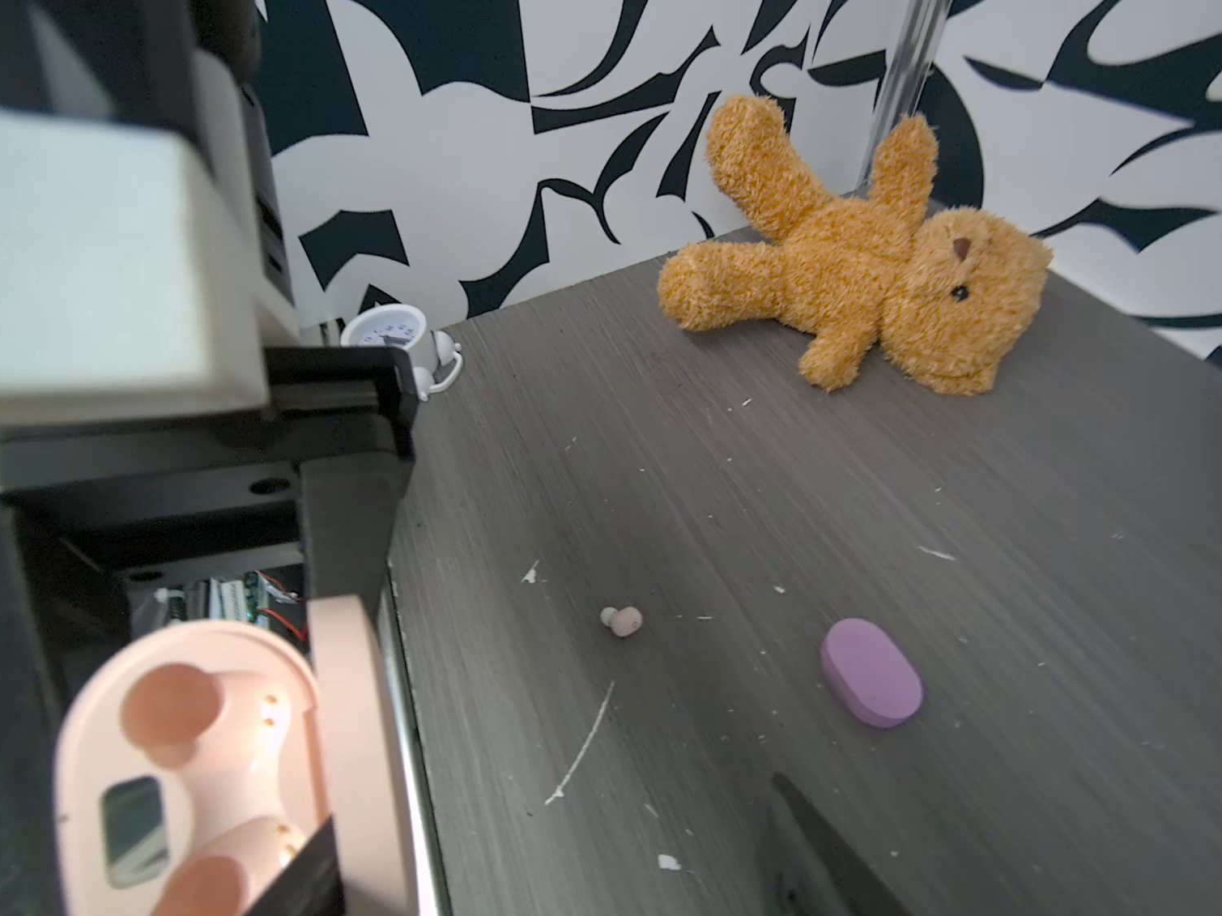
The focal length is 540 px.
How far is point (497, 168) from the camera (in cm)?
58.7
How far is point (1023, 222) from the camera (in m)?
0.613
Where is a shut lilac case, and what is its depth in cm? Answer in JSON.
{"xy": [870, 673], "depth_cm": 31.8}
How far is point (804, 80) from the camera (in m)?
0.648
